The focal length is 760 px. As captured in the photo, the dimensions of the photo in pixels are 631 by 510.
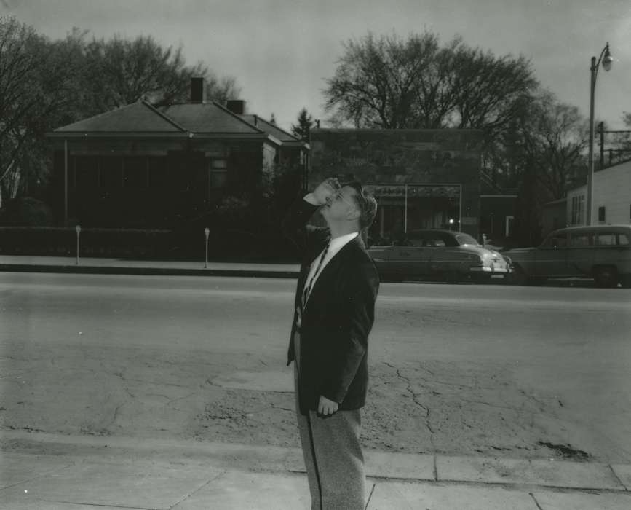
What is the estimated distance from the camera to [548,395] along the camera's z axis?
6414mm

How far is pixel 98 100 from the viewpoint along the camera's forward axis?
165 ft

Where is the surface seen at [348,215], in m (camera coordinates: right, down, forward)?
(0.14, -0.17, 3.27)

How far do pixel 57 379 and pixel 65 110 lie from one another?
36213 millimetres

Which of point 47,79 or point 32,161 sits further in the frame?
point 32,161

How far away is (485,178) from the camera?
65.7m

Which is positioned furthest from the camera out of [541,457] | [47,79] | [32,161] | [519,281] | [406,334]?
[32,161]

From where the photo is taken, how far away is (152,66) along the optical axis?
5284cm

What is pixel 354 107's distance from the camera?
4644 cm

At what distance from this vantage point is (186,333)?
9.43 m

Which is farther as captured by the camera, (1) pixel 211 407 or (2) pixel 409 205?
(2) pixel 409 205

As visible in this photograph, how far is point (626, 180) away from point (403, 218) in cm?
915

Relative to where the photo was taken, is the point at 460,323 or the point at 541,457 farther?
the point at 460,323

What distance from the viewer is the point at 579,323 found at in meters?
10.7

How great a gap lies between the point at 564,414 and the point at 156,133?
3125cm

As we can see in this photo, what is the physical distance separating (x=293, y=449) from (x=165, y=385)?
2.04m

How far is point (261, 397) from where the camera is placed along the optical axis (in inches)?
249

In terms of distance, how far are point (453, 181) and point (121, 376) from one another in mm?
25904

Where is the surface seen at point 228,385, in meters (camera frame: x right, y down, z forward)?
(-0.77, 1.16, 6.73)

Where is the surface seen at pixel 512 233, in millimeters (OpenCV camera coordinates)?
(13135, -1430, 50406)

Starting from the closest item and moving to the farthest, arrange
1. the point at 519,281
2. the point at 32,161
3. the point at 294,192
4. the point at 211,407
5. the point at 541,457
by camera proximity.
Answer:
the point at 541,457 < the point at 211,407 < the point at 519,281 < the point at 294,192 < the point at 32,161

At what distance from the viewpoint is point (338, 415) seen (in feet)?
10.4

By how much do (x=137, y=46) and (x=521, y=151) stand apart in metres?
29.6
